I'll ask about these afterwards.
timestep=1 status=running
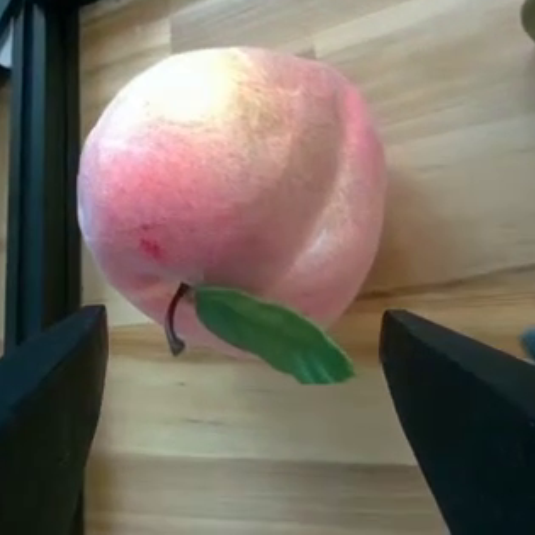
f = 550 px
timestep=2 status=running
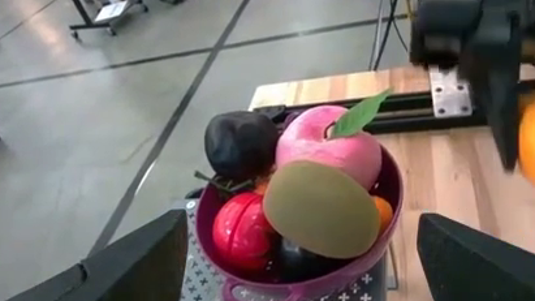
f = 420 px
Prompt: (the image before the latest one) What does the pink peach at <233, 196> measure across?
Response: 2.7 inches.

